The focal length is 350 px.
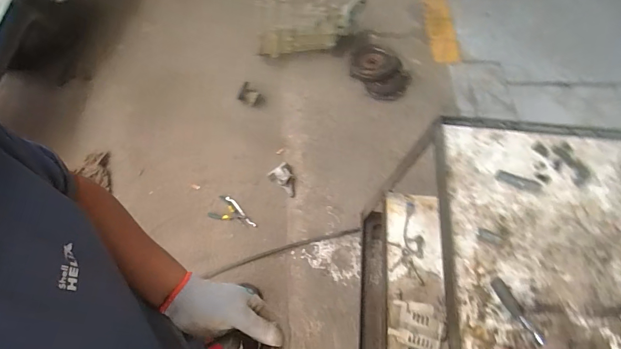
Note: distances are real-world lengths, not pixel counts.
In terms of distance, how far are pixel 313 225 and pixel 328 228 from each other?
64 mm

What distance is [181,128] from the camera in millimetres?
1791

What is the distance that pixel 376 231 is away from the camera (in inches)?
58.21

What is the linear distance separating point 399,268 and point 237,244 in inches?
28.55

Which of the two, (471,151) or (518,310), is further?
(471,151)

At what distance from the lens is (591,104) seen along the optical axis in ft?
5.996

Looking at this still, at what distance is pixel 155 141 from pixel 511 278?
1.606 meters

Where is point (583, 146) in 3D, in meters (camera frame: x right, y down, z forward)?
(0.549, -0.056, 0.753)

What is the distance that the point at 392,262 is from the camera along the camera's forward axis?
3.525ft

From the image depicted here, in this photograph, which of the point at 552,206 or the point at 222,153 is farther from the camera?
the point at 222,153

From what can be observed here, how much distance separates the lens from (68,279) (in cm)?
27.2

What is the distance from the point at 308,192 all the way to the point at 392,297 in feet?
2.144

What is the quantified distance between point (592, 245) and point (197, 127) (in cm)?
161.4

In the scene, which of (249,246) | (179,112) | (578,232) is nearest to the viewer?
(578,232)

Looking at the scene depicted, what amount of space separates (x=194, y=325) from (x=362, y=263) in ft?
3.583

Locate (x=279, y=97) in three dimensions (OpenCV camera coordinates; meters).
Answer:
(-0.158, -0.384, 1.743)

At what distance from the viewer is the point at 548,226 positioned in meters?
0.691

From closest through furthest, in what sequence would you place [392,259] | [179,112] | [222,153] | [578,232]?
[578,232], [392,259], [222,153], [179,112]

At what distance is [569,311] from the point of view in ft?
2.093

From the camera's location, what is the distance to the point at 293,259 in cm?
146.1

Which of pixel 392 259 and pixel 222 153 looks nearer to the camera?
pixel 392 259

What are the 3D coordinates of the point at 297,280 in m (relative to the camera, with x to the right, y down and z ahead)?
(-0.059, 0.434, 1.428)

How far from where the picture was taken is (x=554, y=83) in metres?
1.846
